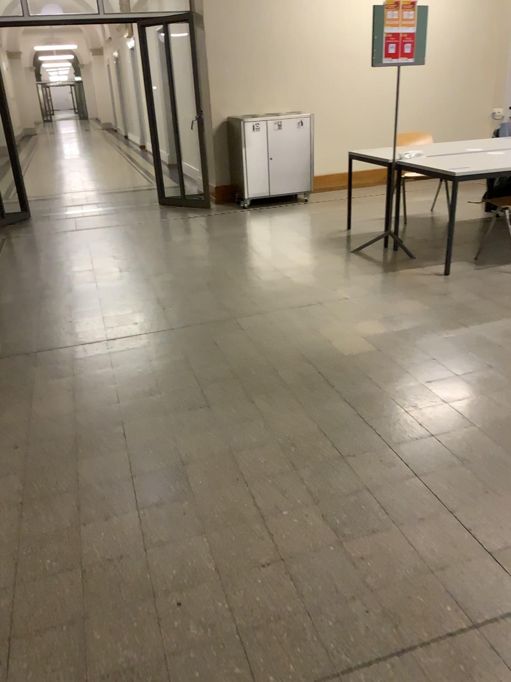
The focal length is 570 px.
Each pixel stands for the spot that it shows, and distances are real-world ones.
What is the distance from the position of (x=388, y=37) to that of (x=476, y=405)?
305cm

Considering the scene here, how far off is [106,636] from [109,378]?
157 centimetres

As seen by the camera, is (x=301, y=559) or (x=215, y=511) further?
(x=215, y=511)

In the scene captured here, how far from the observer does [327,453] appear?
2248 millimetres

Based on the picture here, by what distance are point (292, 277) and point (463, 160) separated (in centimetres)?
153

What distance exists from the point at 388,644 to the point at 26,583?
3.57 feet

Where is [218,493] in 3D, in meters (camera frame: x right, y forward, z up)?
(-0.13, 2.07, -0.58)

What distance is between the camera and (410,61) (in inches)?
168

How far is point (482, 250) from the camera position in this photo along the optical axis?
4691 millimetres

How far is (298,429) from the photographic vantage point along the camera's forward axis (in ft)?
7.94

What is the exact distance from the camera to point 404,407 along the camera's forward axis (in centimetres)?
252

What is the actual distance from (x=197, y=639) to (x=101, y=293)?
10.2 ft

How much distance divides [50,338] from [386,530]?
245 centimetres

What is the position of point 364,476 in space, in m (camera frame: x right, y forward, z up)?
(0.41, 2.10, -0.53)

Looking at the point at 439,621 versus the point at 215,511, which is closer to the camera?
the point at 439,621

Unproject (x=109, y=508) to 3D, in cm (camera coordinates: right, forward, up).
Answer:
(-52, 203, -63)

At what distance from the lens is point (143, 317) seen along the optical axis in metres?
3.74

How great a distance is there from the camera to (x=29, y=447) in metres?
2.41

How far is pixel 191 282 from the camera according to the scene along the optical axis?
14.2 ft

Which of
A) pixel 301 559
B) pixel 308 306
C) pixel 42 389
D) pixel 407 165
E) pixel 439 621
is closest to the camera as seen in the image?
pixel 439 621

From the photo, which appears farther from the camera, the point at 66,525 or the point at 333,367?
the point at 333,367

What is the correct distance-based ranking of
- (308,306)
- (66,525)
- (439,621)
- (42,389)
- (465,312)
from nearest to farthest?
1. (439,621)
2. (66,525)
3. (42,389)
4. (465,312)
5. (308,306)

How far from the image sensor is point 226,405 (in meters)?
2.64
